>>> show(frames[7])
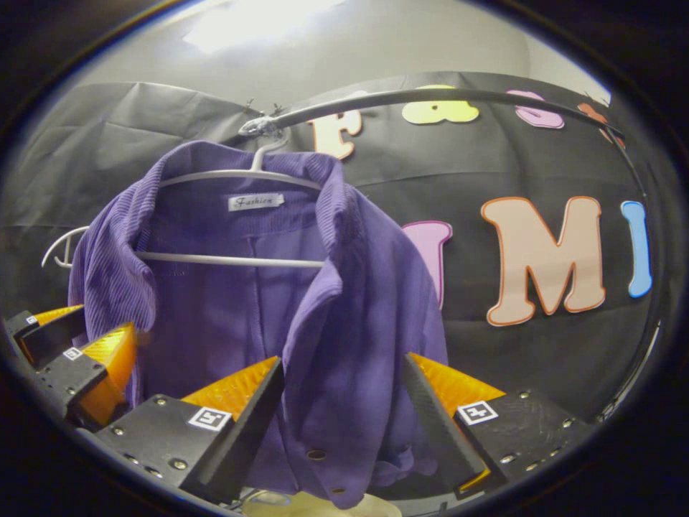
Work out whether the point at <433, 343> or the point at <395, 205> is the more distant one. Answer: the point at <395, 205>
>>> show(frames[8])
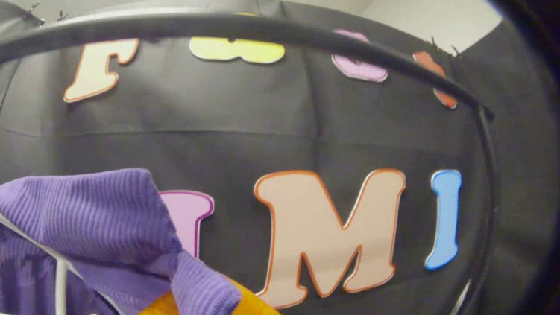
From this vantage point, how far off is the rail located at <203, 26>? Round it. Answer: about 9 cm
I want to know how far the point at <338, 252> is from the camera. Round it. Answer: about 40 cm
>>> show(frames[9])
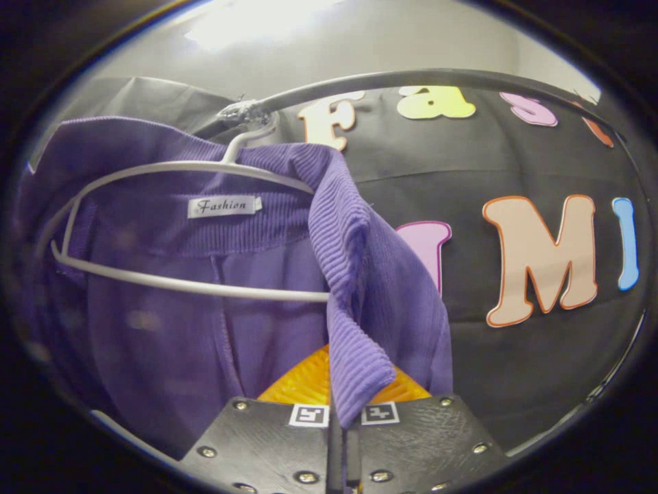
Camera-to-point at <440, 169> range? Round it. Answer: about 42 cm
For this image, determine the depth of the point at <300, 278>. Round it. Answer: about 15 cm
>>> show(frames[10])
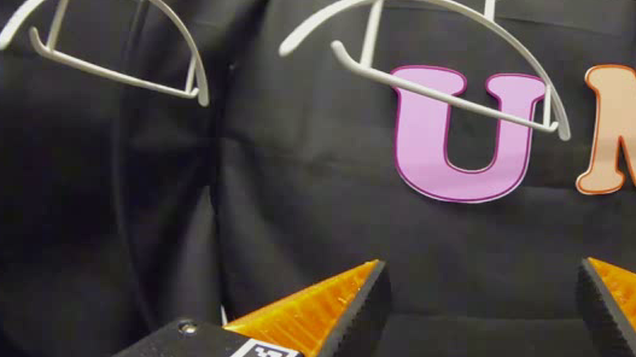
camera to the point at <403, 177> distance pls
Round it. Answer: about 70 cm
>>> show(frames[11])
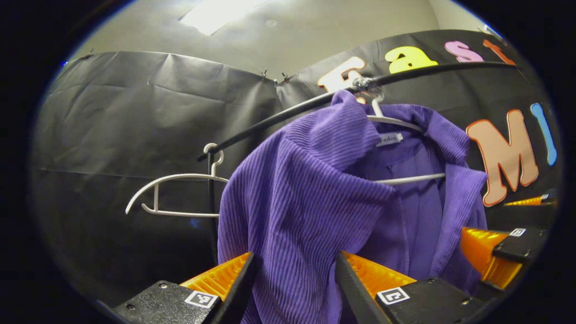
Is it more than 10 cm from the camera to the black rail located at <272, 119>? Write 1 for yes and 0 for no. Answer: 1
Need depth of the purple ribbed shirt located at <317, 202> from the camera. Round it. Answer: about 13 cm
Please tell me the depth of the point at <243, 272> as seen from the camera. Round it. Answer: about 9 cm
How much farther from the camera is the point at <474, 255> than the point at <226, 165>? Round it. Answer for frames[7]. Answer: about 22 cm
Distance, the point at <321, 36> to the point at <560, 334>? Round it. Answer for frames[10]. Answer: about 86 cm
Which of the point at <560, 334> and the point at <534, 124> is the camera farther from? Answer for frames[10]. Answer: the point at <560, 334>
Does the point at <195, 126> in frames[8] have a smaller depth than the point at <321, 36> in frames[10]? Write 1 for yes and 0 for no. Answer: 1
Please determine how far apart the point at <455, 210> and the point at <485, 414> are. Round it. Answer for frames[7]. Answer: about 48 cm
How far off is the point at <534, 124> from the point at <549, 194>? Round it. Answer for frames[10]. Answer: about 35 cm
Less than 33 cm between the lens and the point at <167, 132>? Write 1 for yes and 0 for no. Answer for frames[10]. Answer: 0
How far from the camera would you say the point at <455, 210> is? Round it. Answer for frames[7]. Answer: about 45 cm
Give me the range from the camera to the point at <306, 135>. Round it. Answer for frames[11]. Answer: about 15 cm
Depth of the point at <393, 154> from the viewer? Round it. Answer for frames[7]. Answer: about 56 cm
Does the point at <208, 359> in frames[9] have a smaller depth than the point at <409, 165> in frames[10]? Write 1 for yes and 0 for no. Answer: 1
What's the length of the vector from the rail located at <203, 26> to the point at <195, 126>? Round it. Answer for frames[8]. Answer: about 36 cm
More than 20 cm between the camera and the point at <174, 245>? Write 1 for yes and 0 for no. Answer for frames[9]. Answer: 0
